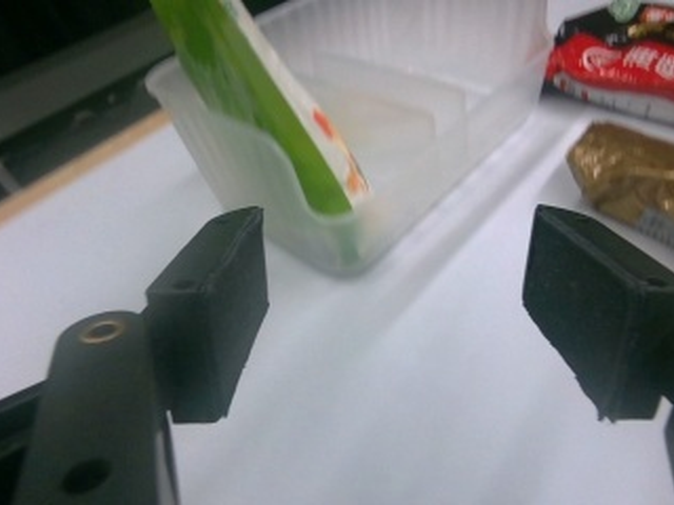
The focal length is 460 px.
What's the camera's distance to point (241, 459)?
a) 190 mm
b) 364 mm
a

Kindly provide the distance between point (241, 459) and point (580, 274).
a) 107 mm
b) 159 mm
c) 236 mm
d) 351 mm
b

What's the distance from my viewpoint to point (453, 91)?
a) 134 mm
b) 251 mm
b

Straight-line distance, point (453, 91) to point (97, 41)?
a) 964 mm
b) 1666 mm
b

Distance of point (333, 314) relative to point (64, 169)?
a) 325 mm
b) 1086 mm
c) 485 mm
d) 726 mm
a

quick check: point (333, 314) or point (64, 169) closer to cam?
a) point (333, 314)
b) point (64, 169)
a

